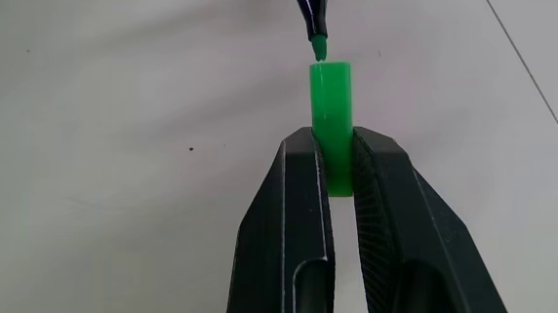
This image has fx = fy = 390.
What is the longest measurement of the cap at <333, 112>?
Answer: The real-world length of the cap at <333, 112> comes to approximately 0.034 m.
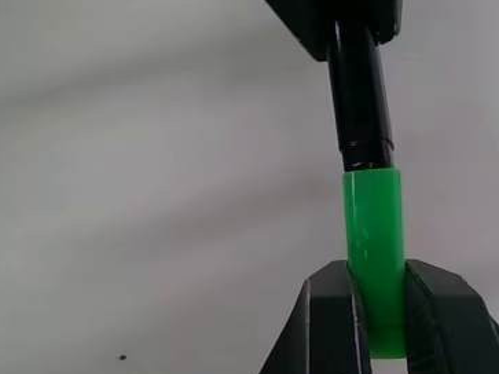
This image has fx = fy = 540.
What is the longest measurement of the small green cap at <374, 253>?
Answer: The real-world length of the small green cap at <374, 253> comes to approximately 0.033 m.
